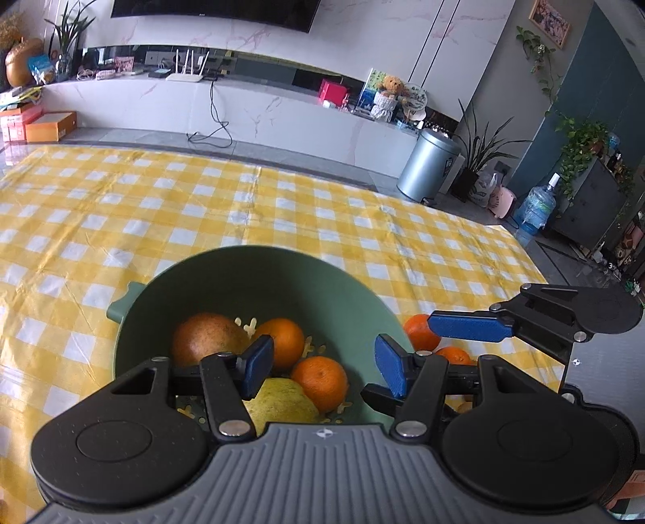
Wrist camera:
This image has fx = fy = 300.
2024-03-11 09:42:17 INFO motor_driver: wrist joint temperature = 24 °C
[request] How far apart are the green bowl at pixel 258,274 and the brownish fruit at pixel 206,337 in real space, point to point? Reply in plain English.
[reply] Straight-line distance, the green bowl at pixel 258,274 to the brownish fruit at pixel 206,337: 7.6cm.
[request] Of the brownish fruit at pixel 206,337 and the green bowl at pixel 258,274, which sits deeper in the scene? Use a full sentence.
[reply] Between the brownish fruit at pixel 206,337 and the green bowl at pixel 258,274, the greater distance from the camera belongs to the green bowl.
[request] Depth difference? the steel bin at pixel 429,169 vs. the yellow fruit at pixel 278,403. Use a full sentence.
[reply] Taking the yellow fruit at pixel 278,403 as the reference, the steel bin at pixel 429,169 is farther away by 136.5cm.
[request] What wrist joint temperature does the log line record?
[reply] 24 °C
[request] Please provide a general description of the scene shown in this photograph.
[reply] A green bowl holding several pieces of fruit rests on a table covered with a checked cloth, with black and blue gripper parts in the foreground. Behind the table is a living area with a wall-mounted television, a long white marble-patterned ledge, a metallic bin and several plants.
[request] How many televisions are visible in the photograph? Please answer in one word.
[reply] One
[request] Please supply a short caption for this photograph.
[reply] Robot gripper above a fruit bowl
